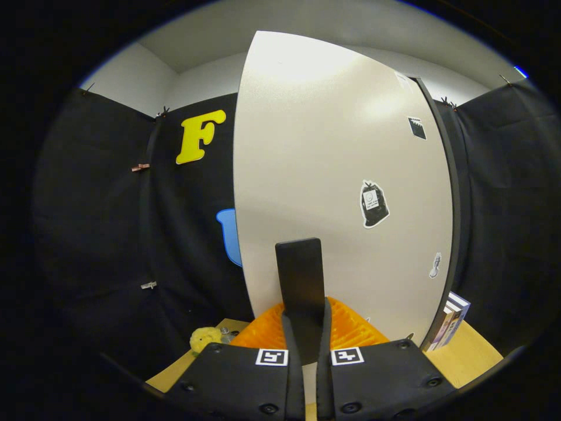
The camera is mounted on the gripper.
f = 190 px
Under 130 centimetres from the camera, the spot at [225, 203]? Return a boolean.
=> true
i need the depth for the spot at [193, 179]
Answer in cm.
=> ~82 centimetres
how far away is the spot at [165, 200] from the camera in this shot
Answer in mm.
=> ~835 millimetres
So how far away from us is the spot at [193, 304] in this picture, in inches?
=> ~30 inches
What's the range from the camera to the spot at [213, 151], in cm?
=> ~81 centimetres
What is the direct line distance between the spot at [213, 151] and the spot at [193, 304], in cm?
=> ~83 centimetres
